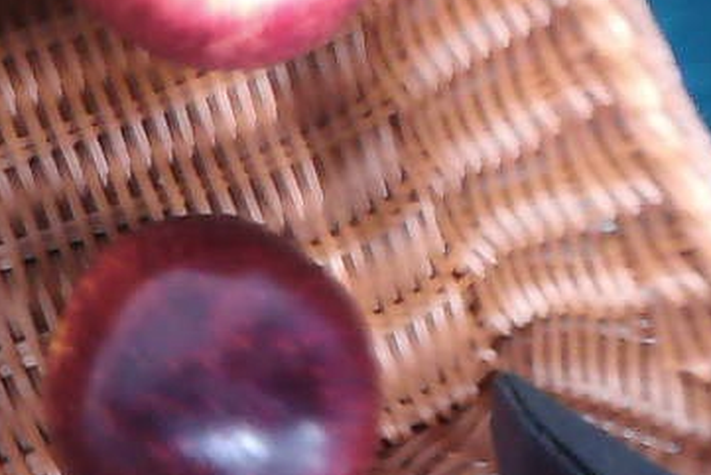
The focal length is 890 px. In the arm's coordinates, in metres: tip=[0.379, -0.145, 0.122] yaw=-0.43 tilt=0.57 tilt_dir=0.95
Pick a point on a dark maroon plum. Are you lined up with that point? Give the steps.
Dark maroon plum: at (215, 397)
Going straight down, the gripper lands at: (236, 401)
Offset right in the picture ≈ -0.003 m
Offset up in the picture ≈ 0.001 m
Picture right, in the arm's axes = (cos(yaw), sin(yaw)) = (cos(-0.43), sin(-0.43)) = (0.909, -0.417)
Picture up, in the arm's axes = (-sin(yaw), cos(yaw)) = (0.417, 0.909)
Move = offset right × picture right + offset up × picture up = -0.003 × (0.909, -0.417) + 0.001 × (0.417, 0.909) = (-0.002, 0.002) m
Goal = tip + move = (0.379, -0.145) + (-0.002, 0.002) = (0.377, -0.143) m
Length of the move = √((-0.002)² + 0.002²) = 0.003 m
Lined up (within 0.02 m)? 0.003 < 0.02, so yes
